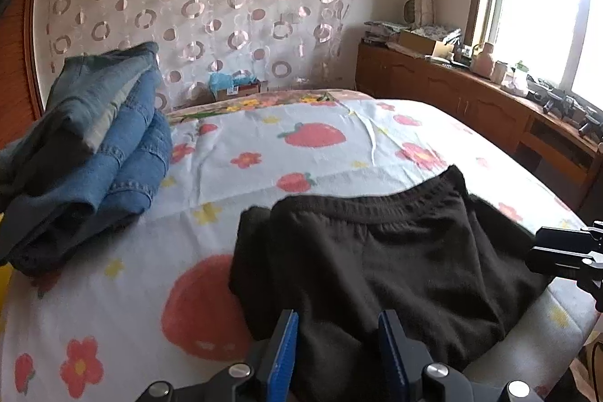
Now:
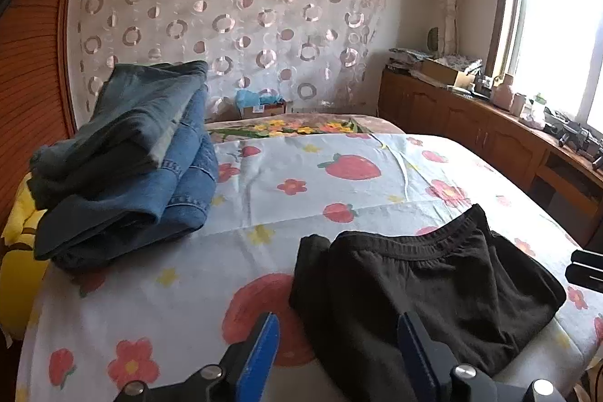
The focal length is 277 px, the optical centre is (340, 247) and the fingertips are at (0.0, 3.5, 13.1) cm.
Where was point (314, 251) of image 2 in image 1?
[253, 224]
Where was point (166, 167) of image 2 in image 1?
[104, 153]
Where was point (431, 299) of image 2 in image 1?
[396, 268]
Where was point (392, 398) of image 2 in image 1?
[347, 392]
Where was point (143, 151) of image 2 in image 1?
[76, 138]
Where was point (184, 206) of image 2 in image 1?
[125, 191]
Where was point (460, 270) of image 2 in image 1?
[434, 233]
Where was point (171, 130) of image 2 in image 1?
[109, 113]
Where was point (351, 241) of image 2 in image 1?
[290, 203]
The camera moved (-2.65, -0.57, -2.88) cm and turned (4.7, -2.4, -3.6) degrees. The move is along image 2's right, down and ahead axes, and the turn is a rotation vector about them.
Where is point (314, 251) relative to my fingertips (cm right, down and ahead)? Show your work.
Match in image 1: (253, 224)
Lens distortion: small
Without the rotation = (253, 224) rotated by (-4.7, 2.4, 3.6) degrees = (267, 242)
Disparity in x = 267 - 314 = -47 px
Pixels from centre = 267 - 340 = -73 px
Depth = (focal length × move right - pixels from centre × move ahead) / disparity = (277 × (-2.65) - (-73) × (-2.88)) / (-47) = (-734.05 - 210.24) / (-47) = -944.29 / (-47) = 20.1 cm
Right of the camera = (x - centre x) × depth / focal length = (314 - 340) × 20.1 / 277 = -1.9 cm
Down from the camera = (y - centre y) × depth / focal length = (251 - 247) × 20.1 / 277 = 0.3 cm
From the fingertips = (right, down, depth) - fingertips = (-1.9, 0.3, 20.1) - (0.0, 3.5, 13.1) = (-1.9, -3.2, 7.0) cm
Would closing now pinch that exact spot? no
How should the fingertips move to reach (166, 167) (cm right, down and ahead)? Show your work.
Match in image 1: (104, 153)
Lens distortion: too large to triangulate
Depth ≈ 18.3 cm
Right of the camera ≈ -13.9 cm
Down from the camera ≈ -6.4 cm
From the fingertips = (right, down, depth) - fingertips = (-13.9, -6.4, 18.3) - (0.0, 3.5, 13.1) = (-13.9, -9.9, 5.2) cm
Would closing now pinch that exact spot? no
